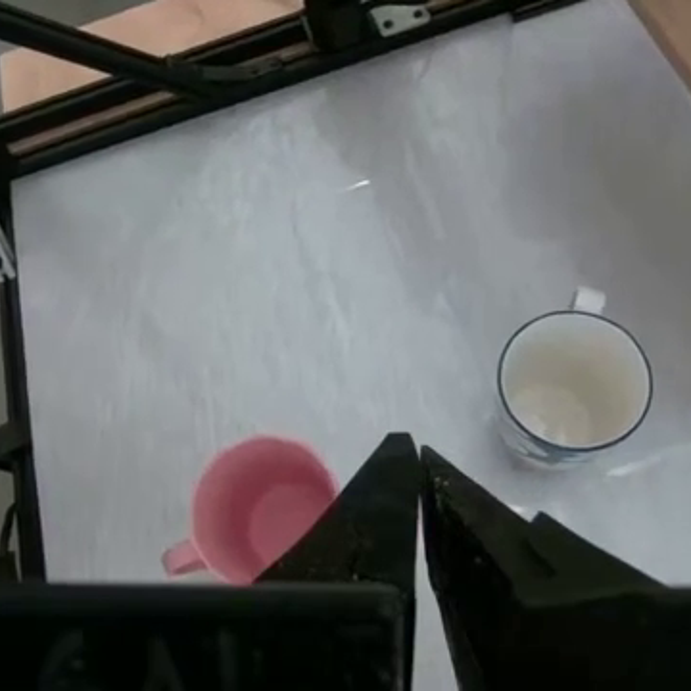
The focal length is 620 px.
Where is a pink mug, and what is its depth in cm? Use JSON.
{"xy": [263, 492], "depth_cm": 43.6}
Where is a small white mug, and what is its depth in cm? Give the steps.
Position in the image: (576, 386)
Edge pixels: (526, 323), (607, 446)
Size in the image = sqrt((607 - 526)^2 + (446 - 323)^2) = 147 px
True size: about 8.3 cm
Distance = focal length * true size / size in the image = 620 * 8.3 / 147 = 35.0 cm
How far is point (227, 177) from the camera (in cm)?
57.7
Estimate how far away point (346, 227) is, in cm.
53.8
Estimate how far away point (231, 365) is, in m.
0.503
